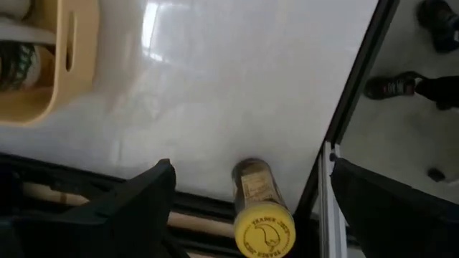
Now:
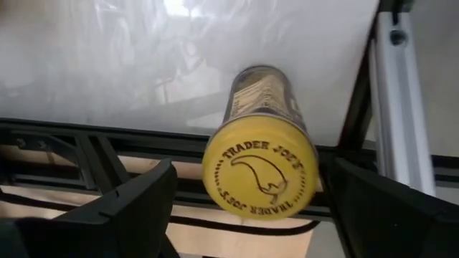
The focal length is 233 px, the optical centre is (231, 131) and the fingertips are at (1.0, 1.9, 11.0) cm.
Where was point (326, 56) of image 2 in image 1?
[296, 157]
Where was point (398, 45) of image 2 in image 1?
[332, 161]
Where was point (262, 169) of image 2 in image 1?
[269, 231]
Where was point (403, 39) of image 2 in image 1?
[335, 159]
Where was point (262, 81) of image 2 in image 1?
[261, 173]
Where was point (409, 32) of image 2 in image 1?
[338, 156]
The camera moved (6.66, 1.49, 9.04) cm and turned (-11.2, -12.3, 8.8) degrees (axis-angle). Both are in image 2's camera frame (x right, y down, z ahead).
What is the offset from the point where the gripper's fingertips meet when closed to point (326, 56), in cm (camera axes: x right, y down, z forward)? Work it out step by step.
Same point in image 1: (296, 157)
Lens distortion: small
Without the rotation = (296, 157) rotated by (11.2, 12.3, -8.8) degrees = (354, 96)
Parallax in y = 96 - 56 = 40 px
Pixels from centre = 96 - 131 = -35 px
Depth = (focal length · move down - pixels from centre · move ahead) / parallax = (233 · 1.49 - (-35) · 9.04) / 40 = (347.17 - (-316.4)) / 40 = 663.57 / 40 = 16.6 cm
Right of the camera = (x - centre x) · depth / focal length = (326 - 231) · 16.6 / 233 = 6.8 cm
Down from the camera = (y - centre y) · depth / focal length = (56 - 131) · 16.6 / 233 = -5.3 cm
Offset = (right, down, depth) - fingertips = (6.8, -5.3, 16.6) - (1.0, 1.9, 11.0) = (5.8, -7.2, 5.6) cm
Would closing now pinch that exact spot? no
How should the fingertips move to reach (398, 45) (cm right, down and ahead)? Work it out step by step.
Same point in image 1: (332, 161)
Lens distortion: small
Without the rotation = (332, 161) rotated by (11.2, 12.3, -8.8) degrees = (399, 94)
Parallax in y = 94 - 45 = 49 px
Pixels from centre = 94 - 131 = -37 px
Depth = (focal length · move down - pixels from centre · move ahead) / parallax = (233 · 1.49 - (-37) · 9.04) / 49 = (347.17 - (-334.48)) / 49 = 681.65 / 49 = 13.9 cm
Right of the camera ≈ 10.1 cm
Down from the camera ≈ -5.2 cm
Offset = (right, down, depth) - fingertips = (10.1, -5.2, 13.9) - (1.0, 1.9, 11.0) = (9.1, -7.1, 2.9) cm
Would closing now pinch that exact spot? no
